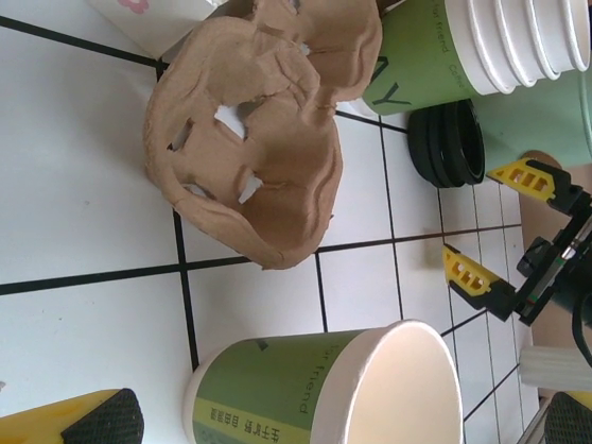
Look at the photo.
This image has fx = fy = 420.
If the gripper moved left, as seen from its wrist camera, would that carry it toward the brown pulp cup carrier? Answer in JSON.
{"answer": "yes"}
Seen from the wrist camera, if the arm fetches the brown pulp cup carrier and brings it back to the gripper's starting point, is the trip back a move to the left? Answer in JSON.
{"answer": "no"}
